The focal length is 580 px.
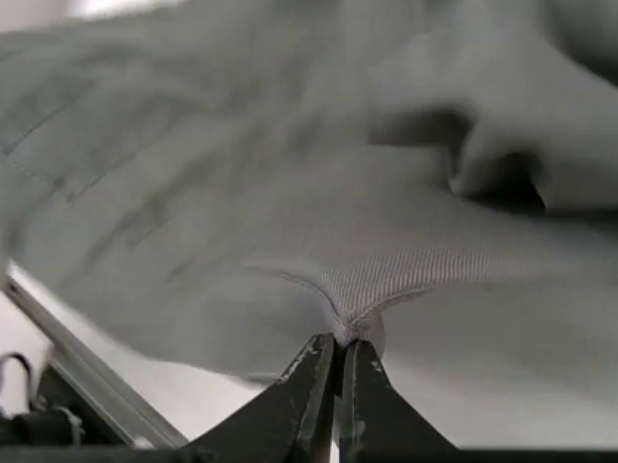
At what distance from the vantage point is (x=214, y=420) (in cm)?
51.0

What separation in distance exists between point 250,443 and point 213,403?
0.460 m

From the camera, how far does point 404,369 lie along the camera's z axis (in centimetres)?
37.2

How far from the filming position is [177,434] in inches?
21.17

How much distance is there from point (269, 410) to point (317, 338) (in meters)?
0.047

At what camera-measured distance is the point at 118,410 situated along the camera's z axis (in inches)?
23.65

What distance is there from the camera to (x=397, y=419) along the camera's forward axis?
8.8 centimetres

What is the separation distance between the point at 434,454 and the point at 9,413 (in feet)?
2.655

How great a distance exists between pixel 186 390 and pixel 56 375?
23.1 cm

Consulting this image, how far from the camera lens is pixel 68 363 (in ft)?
2.212

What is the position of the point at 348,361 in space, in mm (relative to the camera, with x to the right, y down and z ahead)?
(9, 28, 124)

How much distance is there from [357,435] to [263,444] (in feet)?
0.045

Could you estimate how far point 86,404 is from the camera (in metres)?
0.639

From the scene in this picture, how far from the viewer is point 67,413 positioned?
0.653 meters

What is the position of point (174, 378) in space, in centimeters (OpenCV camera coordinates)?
(-12.7, 14.0, 55.2)

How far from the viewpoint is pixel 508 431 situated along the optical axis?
32.5 cm

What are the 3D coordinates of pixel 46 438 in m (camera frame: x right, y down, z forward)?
(-0.273, 0.216, 0.607)
